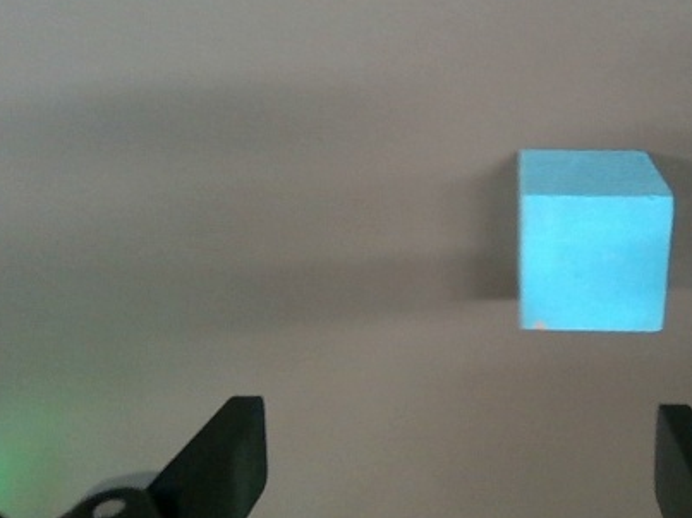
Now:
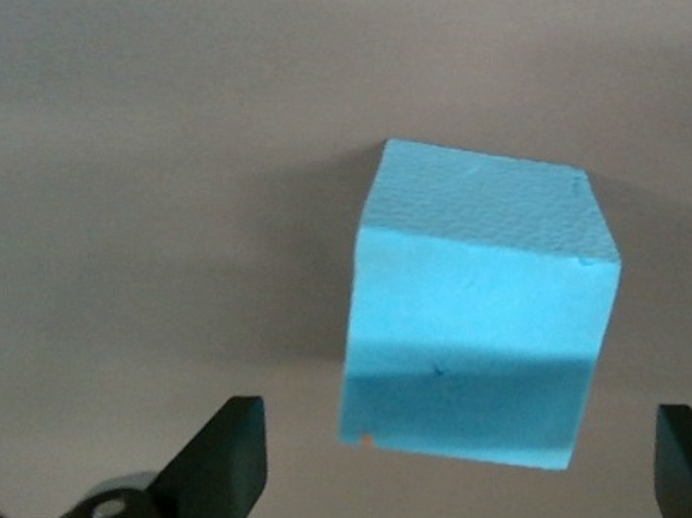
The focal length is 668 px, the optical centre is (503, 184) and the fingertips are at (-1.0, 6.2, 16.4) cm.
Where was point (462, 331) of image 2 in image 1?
[585, 250]
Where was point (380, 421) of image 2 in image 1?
[545, 313]
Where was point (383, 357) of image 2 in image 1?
[543, 272]
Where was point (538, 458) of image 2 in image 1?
[642, 326]
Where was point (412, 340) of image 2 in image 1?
[558, 259]
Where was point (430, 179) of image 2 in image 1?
[552, 168]
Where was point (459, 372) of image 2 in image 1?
[586, 276]
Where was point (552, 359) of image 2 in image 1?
[639, 260]
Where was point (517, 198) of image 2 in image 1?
[606, 171]
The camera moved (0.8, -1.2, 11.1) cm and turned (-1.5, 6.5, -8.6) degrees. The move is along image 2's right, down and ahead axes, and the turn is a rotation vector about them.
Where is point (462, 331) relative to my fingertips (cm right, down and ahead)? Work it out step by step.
In image 1: (585, 250)
Lens distortion: small
Corrected for the turn = (585, 250) rotated by (1.5, -6.5, 8.6) degrees = (500, 238)
Parallax in y = 238 - 331 = -93 px
Pixels from centre = 238 - 184 = 54 px
Depth = (focal length * move down - pixels from centre * move ahead) / parallax = (668 * (-1.2) - 54 * 11.1) / (-93) = (-801.6 - 599.4) / (-93) = -1401 / (-93) = 15.1 cm
Right of the camera = (x - centre x) * depth / focal length = (462 - 503) * 15.1 / 668 = -0.9 cm
Down from the camera = (y - centre y) * depth / focal length = (331 - 184) * 15.1 / 668 = 3.3 cm
From the fingertips = (right, down, depth) - fingertips = (-0.9, 3.3, 15.1) - (-1.0, 6.2, 16.4) = (0.1, -2.9, -1.3) cm
If I closed now, would that point be between the fingertips? no
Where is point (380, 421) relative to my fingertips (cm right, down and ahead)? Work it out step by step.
In image 1: (545, 313)
Lens distortion: small
Corrected for the turn = (545, 313) rotated by (1.5, -6.5, 8.6) degrees = (451, 294)
Parallax in y = 294 - 421 = -127 px
Pixels from centre = 294 - 184 = 110 px
Depth = (focal length * move down - pixels from centre * move ahead) / parallax = (668 * (-1.2) - 110 * 11.1) / (-127) = (-801.6 - 1221) / (-127) = -2022.6 / (-127) = 15.9 cm
Right of the camera = (x - centre x) * depth / focal length = (380 - 503) * 15.9 / 668 = -2.9 cm
Down from the camera = (y - centre y) * depth / focal length = (421 - 184) * 15.9 / 668 = 5.6 cm
From the fingertips = (right, down, depth) - fingertips = (-2.9, 5.6, 15.9) - (-1.0, 6.2, 16.4) = (-1.9, -0.6, -0.5) cm
If I closed now, would that point be between the fingertips? yes
